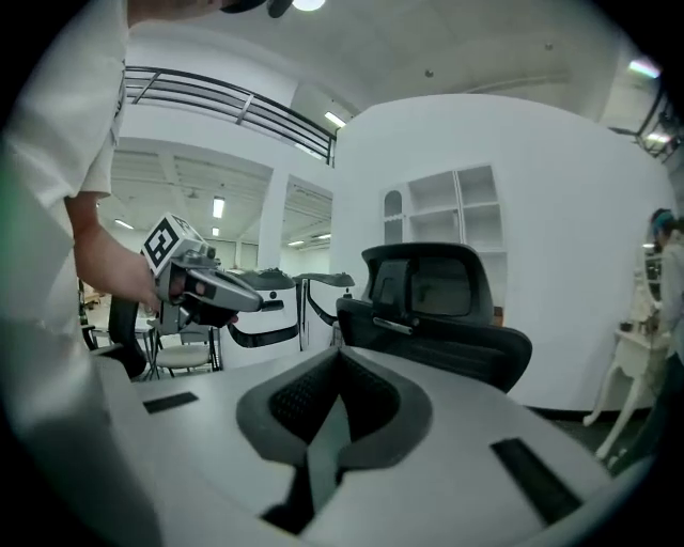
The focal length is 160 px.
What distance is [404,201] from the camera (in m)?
1.30

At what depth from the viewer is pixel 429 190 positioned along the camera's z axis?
1283mm

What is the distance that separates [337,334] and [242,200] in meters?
3.47

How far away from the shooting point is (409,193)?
50.00 inches

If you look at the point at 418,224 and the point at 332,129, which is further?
the point at 332,129

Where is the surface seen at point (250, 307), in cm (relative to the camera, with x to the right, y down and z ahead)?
(-13.2, 5.2, 20.8)

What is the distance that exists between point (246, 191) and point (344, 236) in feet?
7.53

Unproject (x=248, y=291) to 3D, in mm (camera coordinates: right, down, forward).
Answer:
(-143, 31, 221)

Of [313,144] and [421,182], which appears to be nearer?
[421,182]

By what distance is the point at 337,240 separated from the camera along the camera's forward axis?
89.82 inches

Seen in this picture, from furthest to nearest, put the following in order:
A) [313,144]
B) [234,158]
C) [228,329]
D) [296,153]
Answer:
[313,144] → [296,153] → [234,158] → [228,329]

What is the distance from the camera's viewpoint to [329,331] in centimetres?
140.1

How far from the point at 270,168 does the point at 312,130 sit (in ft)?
4.43

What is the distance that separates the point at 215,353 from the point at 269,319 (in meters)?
0.56

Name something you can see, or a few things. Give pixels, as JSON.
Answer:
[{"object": "chair", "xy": [438, 315]}]

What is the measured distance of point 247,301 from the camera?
0.20 meters

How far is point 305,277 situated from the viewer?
163.5cm

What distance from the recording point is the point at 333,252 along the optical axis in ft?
7.63
